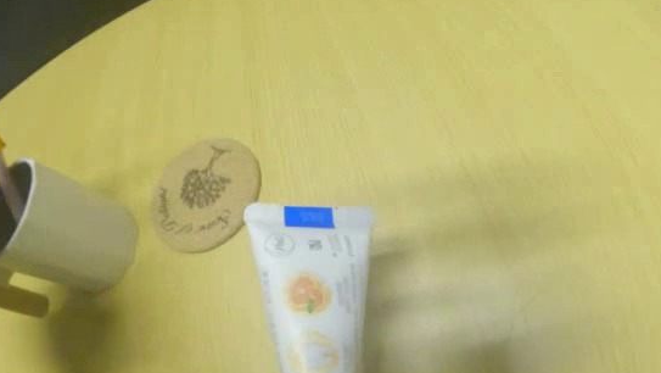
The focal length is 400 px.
Between the white cup located at x=68, y=233 and the round coaster located at x=205, y=193, the one lying at greater depth is the round coaster.
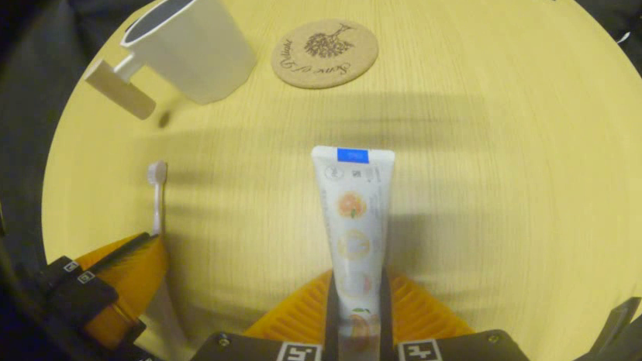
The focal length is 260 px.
Between point x=184, y=135 and point x=557, y=186, the one lying at greater depth is point x=184, y=135.
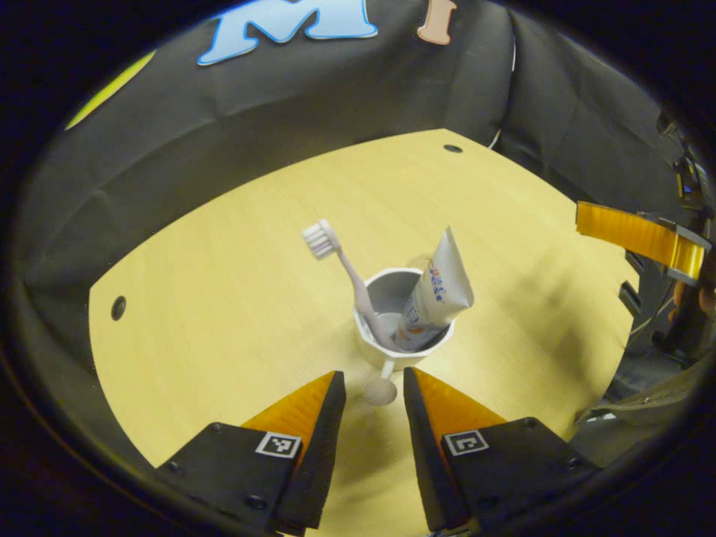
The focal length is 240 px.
Between point x=300, y=415 and the wooden desktop located at x=224, y=298, the one lying at greater depth is the wooden desktop located at x=224, y=298.
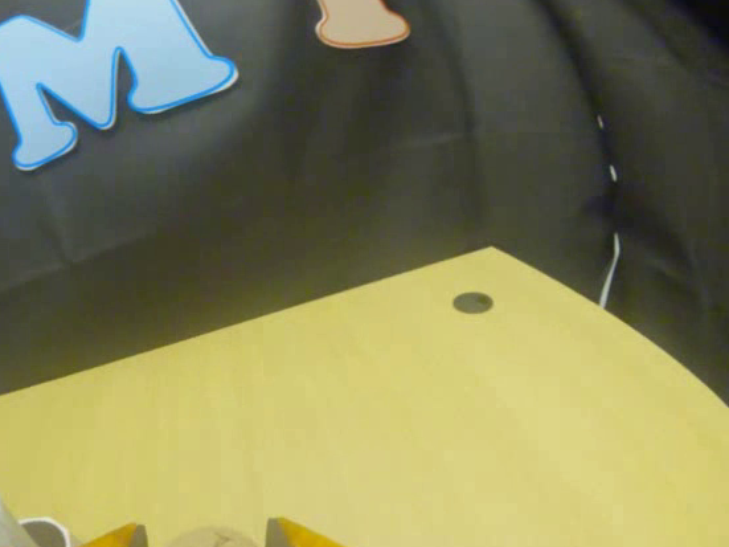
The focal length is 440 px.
Between point x=521, y=208 and point x=249, y=86, the one lying at greater depth is point x=521, y=208.
